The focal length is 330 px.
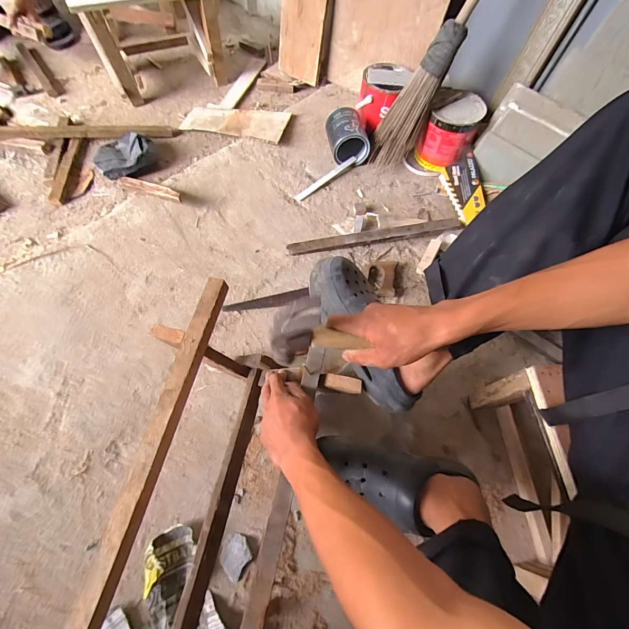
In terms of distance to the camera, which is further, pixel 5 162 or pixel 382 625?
pixel 5 162

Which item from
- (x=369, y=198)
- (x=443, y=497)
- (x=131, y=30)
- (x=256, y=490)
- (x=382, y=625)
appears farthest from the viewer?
(x=131, y=30)

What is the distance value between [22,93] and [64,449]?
3.963 ft

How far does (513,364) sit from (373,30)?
3.523 ft

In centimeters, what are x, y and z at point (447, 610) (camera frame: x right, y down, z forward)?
(7.6, 16.9, 18.8)

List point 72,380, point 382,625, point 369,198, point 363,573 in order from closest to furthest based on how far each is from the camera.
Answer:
point 382,625 → point 363,573 → point 72,380 → point 369,198

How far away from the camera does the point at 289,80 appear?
3.991 feet

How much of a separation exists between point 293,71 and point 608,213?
1.22 meters

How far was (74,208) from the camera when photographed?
36.15 inches

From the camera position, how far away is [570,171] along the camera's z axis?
38.3 cm

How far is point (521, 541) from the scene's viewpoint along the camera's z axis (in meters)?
0.60

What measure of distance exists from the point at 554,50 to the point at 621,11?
123 mm

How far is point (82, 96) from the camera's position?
1124mm

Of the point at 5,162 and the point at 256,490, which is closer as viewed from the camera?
the point at 256,490

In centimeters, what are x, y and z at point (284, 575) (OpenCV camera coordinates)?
(-5.0, 43.5, 54.8)

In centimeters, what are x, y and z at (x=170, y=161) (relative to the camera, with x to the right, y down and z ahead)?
(-43.8, -46.5, 100.5)

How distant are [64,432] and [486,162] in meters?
1.20

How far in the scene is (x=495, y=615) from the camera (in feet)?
0.61

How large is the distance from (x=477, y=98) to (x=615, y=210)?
0.78 m

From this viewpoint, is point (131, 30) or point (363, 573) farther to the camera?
point (131, 30)

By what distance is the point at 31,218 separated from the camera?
89.3cm

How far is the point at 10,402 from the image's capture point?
2.148 feet

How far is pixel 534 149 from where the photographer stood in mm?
870
